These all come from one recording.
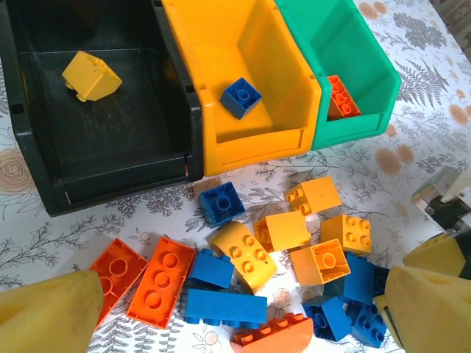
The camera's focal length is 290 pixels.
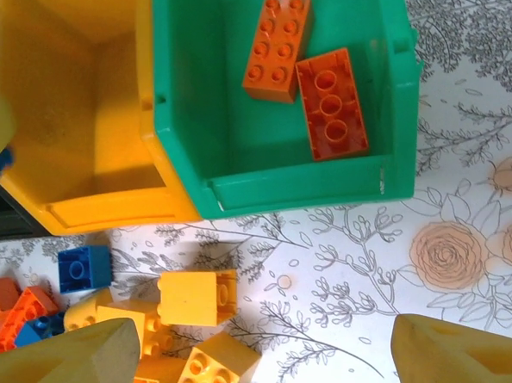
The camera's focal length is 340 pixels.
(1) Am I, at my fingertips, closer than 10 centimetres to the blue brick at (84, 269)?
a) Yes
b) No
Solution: b)
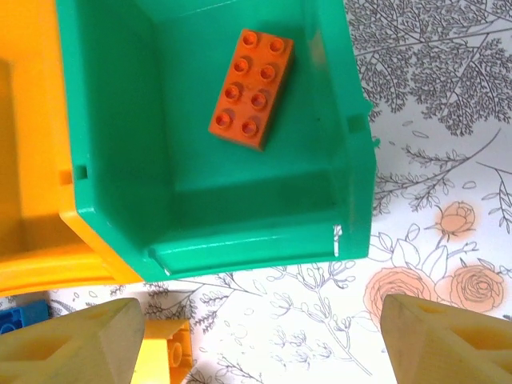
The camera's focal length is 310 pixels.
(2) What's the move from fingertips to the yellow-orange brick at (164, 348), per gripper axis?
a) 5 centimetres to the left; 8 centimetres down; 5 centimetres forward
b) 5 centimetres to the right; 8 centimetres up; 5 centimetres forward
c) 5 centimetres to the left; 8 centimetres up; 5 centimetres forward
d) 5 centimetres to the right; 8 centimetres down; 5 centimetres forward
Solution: a)
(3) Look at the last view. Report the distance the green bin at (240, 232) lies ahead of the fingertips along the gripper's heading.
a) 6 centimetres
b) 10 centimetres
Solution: a)
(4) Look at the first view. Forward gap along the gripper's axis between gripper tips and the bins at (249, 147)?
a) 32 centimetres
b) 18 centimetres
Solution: b)
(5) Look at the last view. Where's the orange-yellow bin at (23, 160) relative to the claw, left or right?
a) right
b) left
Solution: b)
